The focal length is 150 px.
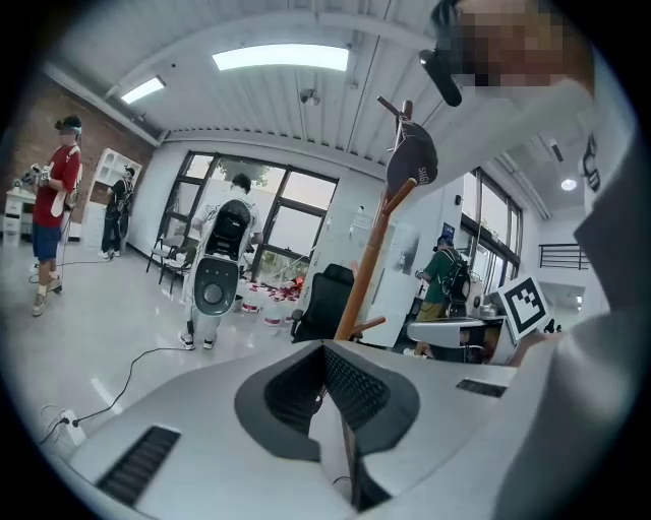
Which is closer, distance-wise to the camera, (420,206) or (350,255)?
(350,255)

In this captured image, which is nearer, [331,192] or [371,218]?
[371,218]

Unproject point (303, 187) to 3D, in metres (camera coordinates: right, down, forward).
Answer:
(-0.477, -1.475, 2.895)

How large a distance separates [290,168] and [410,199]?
2.443 m

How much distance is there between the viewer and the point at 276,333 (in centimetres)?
203.4

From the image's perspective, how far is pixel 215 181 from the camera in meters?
2.892

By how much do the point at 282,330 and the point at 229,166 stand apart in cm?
371.5

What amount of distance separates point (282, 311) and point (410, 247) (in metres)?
2.108

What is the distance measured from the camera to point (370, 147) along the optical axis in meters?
2.111

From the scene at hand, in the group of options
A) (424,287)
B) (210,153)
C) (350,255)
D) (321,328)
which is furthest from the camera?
(210,153)

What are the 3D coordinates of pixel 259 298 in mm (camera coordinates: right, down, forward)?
(-1013, 570, 2159)

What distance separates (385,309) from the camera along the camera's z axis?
2.024 meters

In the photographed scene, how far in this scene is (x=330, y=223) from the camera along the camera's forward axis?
6.480 ft

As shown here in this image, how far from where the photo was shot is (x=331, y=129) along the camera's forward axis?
6.461ft

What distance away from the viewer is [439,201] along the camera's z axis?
2.568 metres

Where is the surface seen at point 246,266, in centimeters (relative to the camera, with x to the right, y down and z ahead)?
(-160.5, 12.6, 284.3)

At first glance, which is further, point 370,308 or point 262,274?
point 262,274

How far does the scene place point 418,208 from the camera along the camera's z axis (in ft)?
8.244

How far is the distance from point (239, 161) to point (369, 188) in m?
2.951

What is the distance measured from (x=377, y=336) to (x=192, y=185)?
5.113m

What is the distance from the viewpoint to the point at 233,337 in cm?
160.2

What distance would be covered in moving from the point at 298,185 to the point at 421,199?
2.418m

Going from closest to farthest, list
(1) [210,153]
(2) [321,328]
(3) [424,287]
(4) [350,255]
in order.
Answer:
(2) [321,328], (4) [350,255], (3) [424,287], (1) [210,153]
